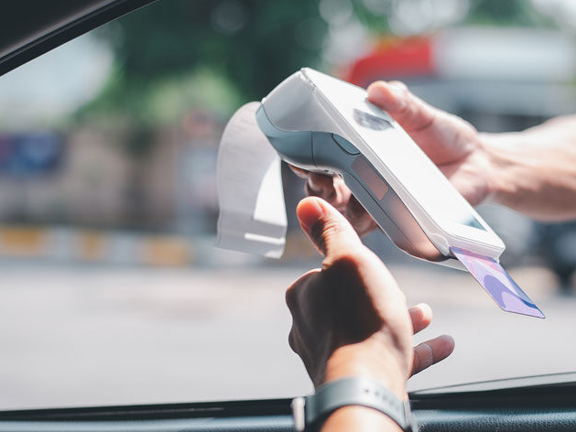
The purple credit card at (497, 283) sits 0.62 m from the camera.
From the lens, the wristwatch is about 0.56 m away.
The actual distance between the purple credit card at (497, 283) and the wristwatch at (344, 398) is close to 0.11 m.
